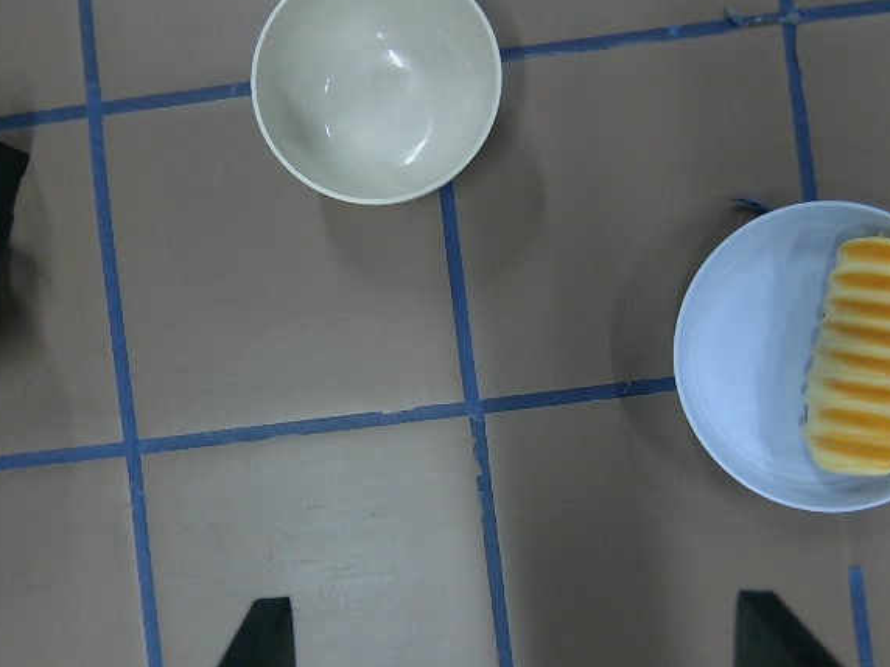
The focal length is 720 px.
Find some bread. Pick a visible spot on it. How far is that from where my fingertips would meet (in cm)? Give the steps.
Where the fingertips would meet: at (509, 609), depth ≈ 16.0 cm
Bread: at (862, 386), depth ≈ 44.6 cm
Ahead = object depth − fingertip depth = 44.6 − 16.0 = 28.6 cm
Right of the fingertips ≈ 24.1 cm
Down from the fingertips ≈ -3.6 cm
Distance = √(ahead² + right² + down²) = √(28.6² + 24.1² + (-3.6)²) = 37.6 cm
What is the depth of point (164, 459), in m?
0.502
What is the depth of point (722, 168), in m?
0.492
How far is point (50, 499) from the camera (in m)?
0.505
